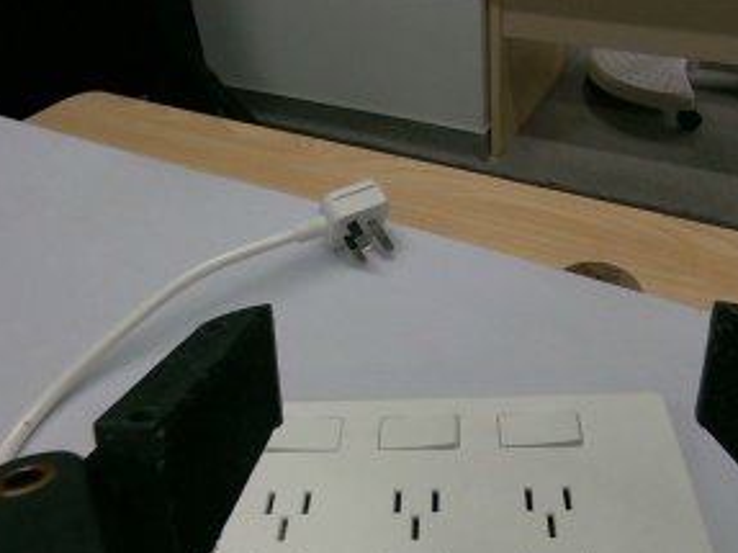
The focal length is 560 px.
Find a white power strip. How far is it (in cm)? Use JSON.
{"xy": [513, 500], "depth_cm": 18.6}
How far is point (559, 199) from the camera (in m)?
0.383
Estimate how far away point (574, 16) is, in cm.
124.5
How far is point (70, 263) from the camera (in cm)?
33.1
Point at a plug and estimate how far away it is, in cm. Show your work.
Location: (356, 204)
Edge pixels: (352, 185), (361, 261)
Apparent size = √((361 - 352)² + (261 - 185)²) = 77 px
Real size ≈ 4.2 cm
Depth = focal length × real size / apparent size = 560 × 4.2 / 77 = 30.5 cm
